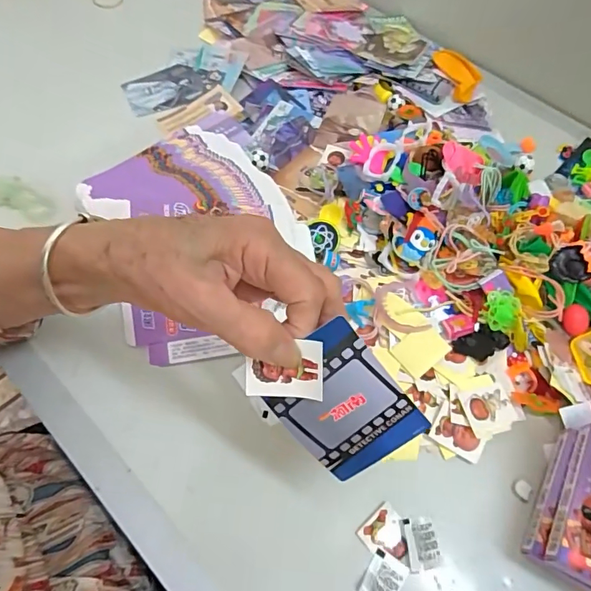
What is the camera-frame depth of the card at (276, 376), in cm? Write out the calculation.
Edges: (245, 370), (323, 370)
Actual span parallel to the image plane ≈ 3.9 cm
Span in the image = 323 - 245 = 78 px
Focal length ≈ 450 px
Depth = focal length × actual span / span in the image = 450 × 3.9 / 78 = 22.5 cm
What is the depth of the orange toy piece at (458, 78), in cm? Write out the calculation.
Edges: (441, 48), (471, 101)
Actual span parallel to the image plane ≈ 7.4 cm
Span in the image = √((471 - 441)² + (101 - 48)²) = 61 px
Depth = focal length × actual span / span in the image = 450 × 7.4 / 61 = 54.6 cm
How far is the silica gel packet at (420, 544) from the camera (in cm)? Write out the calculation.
Edges: (417, 517), (427, 570)
Actual span parallel to the image plane ≈ 3.7 cm
Span in the image = √((427 - 417)² + (570 - 517)²) = 54 px
Depth = focal length × actual span / span in the image = 450 × 3.7 / 54 = 30.8 cm
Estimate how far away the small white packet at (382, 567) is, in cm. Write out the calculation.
Edges: (363, 574), (409, 574)
Actual span parallel to the image plane ≈ 3.0 cm
Span in the image = 409 - 363 = 46 px
Depth = focal length × actual span / span in the image = 450 × 3.0 / 46 = 29.3 cm
